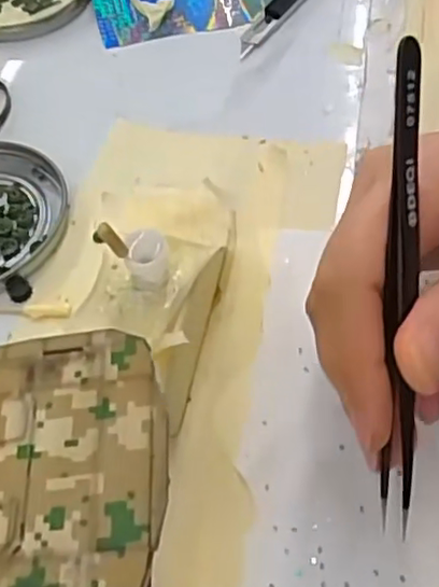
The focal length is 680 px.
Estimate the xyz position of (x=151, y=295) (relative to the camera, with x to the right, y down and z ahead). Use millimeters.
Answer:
(-22, 0, 222)

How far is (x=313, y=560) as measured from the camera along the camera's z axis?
8.15 inches

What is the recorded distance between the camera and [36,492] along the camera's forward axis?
0.404 ft

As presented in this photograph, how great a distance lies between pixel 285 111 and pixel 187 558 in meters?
0.199

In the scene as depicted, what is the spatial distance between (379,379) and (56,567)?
91 mm

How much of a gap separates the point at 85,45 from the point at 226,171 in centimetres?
12.0

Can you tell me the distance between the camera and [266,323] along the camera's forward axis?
0.252 m

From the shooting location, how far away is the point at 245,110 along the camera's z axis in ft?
1.044

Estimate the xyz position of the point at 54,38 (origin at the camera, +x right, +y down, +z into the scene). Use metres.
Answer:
(-0.087, -0.135, 0.355)

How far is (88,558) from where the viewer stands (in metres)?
0.117

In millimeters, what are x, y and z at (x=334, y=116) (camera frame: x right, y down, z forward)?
(54, -83, 309)

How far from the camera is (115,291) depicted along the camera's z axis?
22.6 cm

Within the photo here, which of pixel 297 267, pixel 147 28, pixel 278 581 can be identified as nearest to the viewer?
pixel 278 581

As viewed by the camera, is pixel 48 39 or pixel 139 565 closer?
pixel 139 565

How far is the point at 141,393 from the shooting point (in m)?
0.126

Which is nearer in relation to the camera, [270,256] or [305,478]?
[305,478]

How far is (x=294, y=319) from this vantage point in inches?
9.91

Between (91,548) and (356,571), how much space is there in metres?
0.113

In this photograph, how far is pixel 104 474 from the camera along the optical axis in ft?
0.400

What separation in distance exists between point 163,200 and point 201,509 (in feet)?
0.344

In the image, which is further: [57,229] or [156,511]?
[57,229]

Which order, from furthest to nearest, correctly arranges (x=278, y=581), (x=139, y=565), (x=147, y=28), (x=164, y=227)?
(x=147, y=28) → (x=164, y=227) → (x=278, y=581) → (x=139, y=565)

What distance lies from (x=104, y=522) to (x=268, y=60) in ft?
0.878
